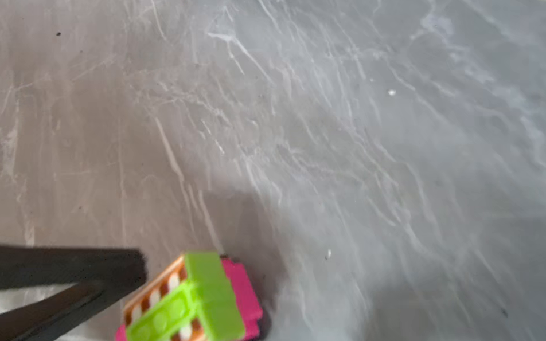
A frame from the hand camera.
Estimate the depth separation of the spot at [316, 338] relative to the spot at [503, 334]. [meters] Roughly is fine.
0.03 metres.
What distance is the spot at [43, 95] from the camera at?
a) 0.23 metres
b) 0.10 metres
a
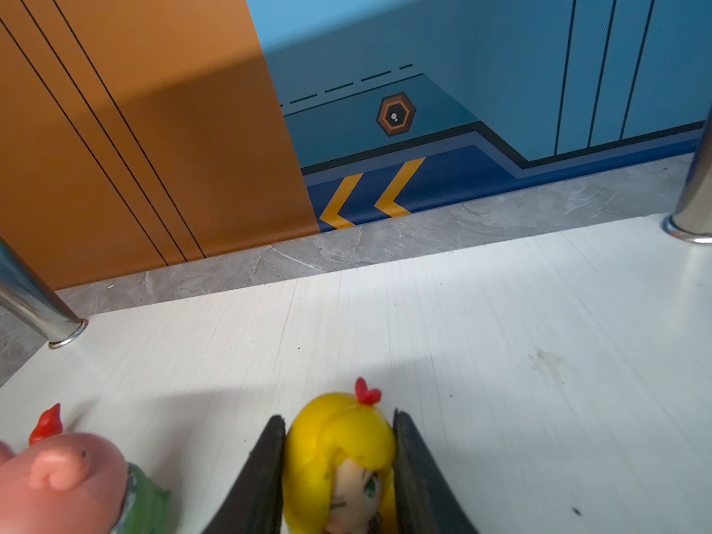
Estimate the depth separation of the spot at [165, 202] relative to the spot at [218, 93].
a) 0.13 metres
b) 0.08 metres
b
What distance is the spot at [592, 274] from the camera at?
a) 0.09 metres
b) 0.17 metres
b
